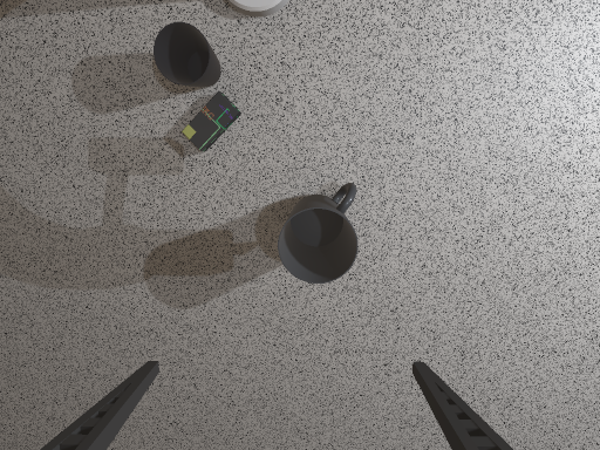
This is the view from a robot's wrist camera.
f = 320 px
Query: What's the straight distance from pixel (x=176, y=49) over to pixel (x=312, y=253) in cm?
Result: 27.9 centimetres
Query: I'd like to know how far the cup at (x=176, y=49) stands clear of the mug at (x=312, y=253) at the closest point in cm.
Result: 16.4 centimetres
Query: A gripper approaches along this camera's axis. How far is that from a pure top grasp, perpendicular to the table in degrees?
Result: 15 deg
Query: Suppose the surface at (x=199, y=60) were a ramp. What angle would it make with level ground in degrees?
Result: 0 deg
